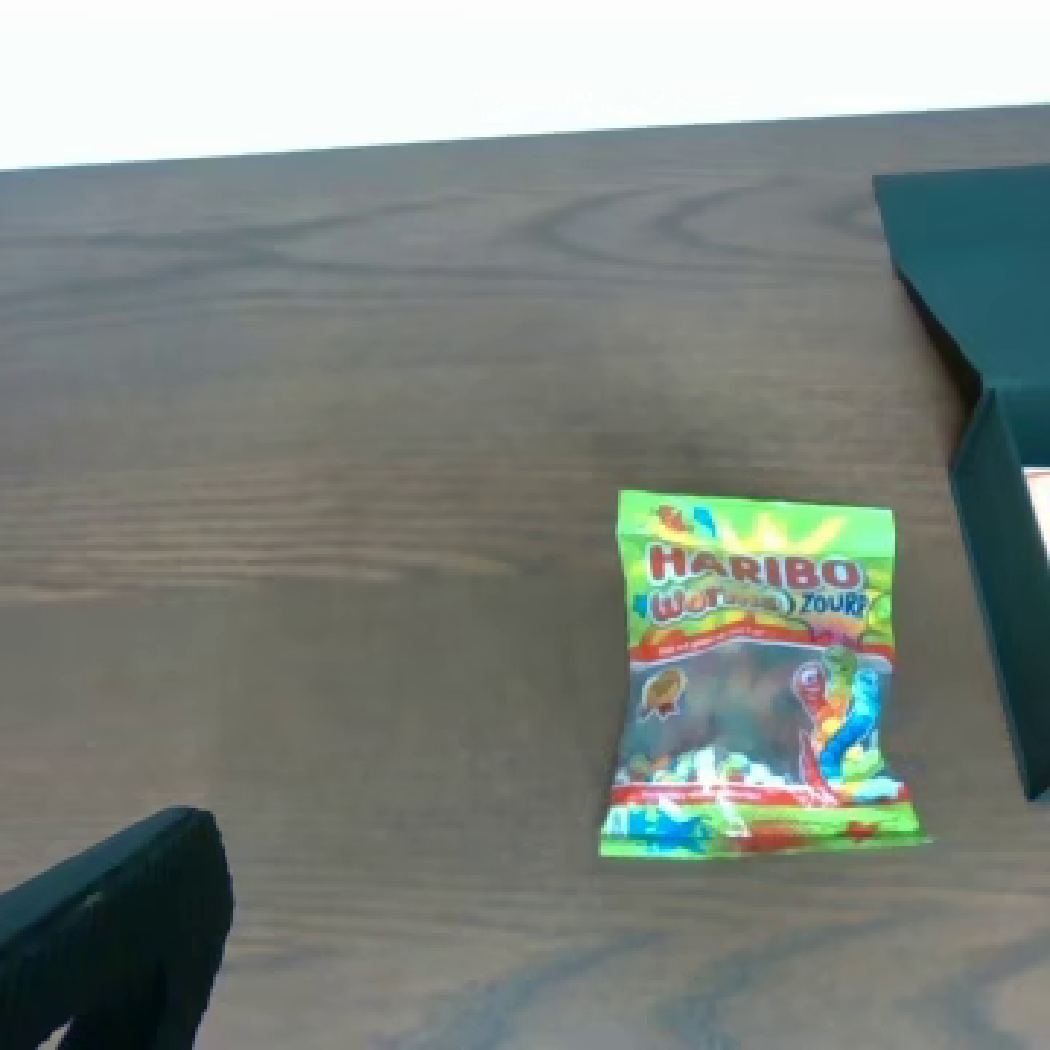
Estimate the camera's range to the Haribo bag seen at (753, 774). Report lengths in meters. A rough figure will do. Digits only.
0.41
What is the longest measurement of the Haribo bag seen at (753, 774)? Report lengths in meters. A rough figure will do. Digits only.
0.17
Does the Haribo bag seen at (753, 774) fit in 0.3 m of space side to side? Write 1 for yes and 0 for no.
1
